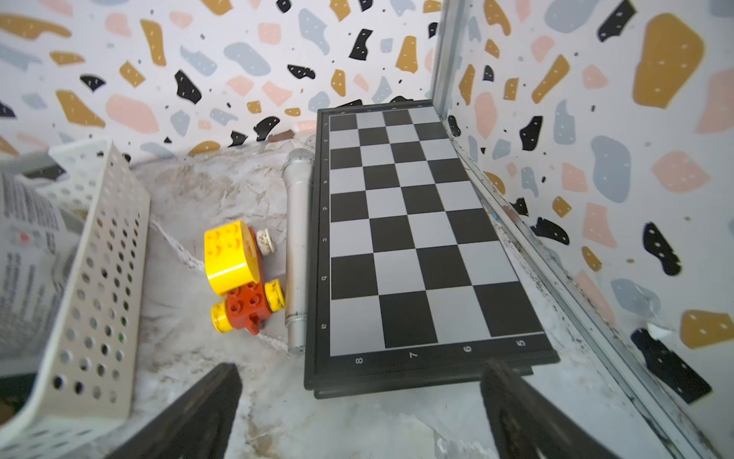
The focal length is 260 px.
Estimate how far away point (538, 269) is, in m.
0.288
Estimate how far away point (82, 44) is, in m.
0.323
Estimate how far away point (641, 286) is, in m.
0.242
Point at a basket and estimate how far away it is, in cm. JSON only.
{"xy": [77, 405], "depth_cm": 16.5}
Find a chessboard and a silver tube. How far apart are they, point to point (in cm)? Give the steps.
Chessboard: pixel (419, 303), depth ≈ 20.9 cm
Silver tube: pixel (299, 163), depth ≈ 31.5 cm
Difference across the image ≈ 18.0 cm
Depth difference = 31.5 - 20.9 = 10.6 cm
Distance = √(difference across the image² + depth difference²) = √(18.0² + 10.6²) = 20.9 cm
